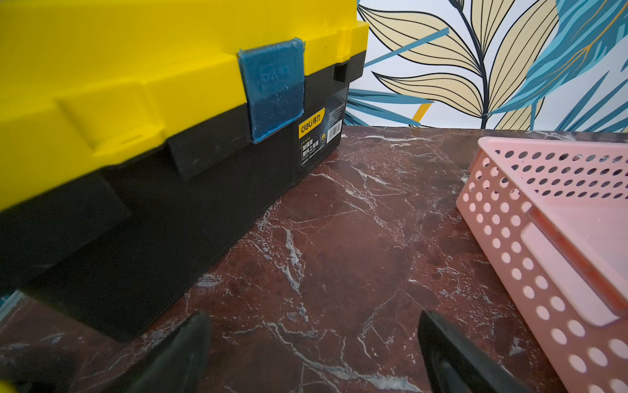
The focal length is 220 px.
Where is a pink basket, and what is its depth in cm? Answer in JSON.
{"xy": [541, 203], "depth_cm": 16.1}
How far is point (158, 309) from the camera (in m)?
0.165
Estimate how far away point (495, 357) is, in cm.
16.5
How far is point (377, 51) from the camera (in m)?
0.375
